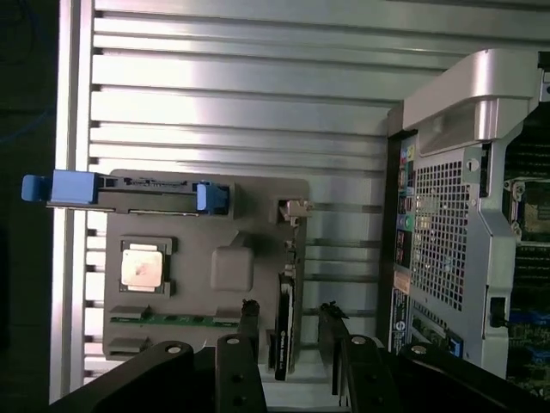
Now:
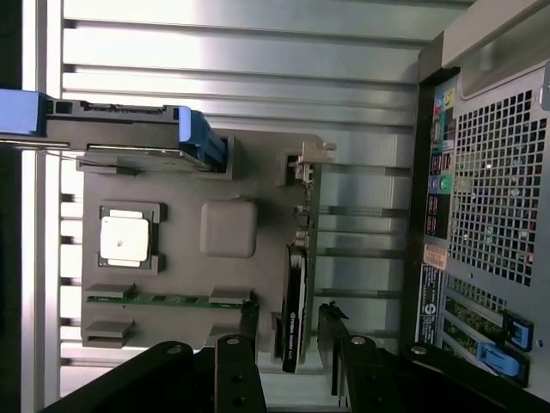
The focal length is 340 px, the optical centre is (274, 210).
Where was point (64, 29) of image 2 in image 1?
[91, 92]
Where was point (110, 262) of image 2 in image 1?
[129, 288]
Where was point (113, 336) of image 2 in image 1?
[131, 351]
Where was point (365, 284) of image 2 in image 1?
[346, 304]
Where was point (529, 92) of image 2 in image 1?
[460, 162]
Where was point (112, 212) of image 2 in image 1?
[131, 245]
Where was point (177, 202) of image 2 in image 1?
[186, 236]
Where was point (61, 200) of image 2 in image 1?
[87, 235]
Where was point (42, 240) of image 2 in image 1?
[70, 268]
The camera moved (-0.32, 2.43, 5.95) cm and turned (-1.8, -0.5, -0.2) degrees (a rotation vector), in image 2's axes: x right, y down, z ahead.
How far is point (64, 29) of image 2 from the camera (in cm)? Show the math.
In image 1: (91, 92)
Lens distortion: small
With the camera's turn undone = (91, 92) rotated by (1.8, 0.5, 0.2) degrees = (93, 80)
Parallax in y = 80 - 29 = 51 px
Pixels from centre = 80 - 210 = -130 px
Depth = (focal length * move down - pixels from centre * move ahead) / parallax = (340 * 2.43 - (-130) * 5.95) / 51 = (826.2 - (-773.5)) / 51 = 1599.7 / 51 = 31.4 cm
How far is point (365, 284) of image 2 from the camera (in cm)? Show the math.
In image 1: (346, 304)
Lens distortion: small
With the camera's turn undone = (346, 304) rotated by (1.8, 0.5, 0.2) degrees = (348, 293)
Parallax in x = 348 - 365 = -17 px
Pixels from centre = 348 - 274 = 74 px
Depth = (focal length * move right - pixels from centre * move ahead) / parallax = (340 * (-0.32) - 74 * 5.95) / (-17) = (-108.8 - 440.3) / (-17) = -549.1 / (-17) = 32.3 cm
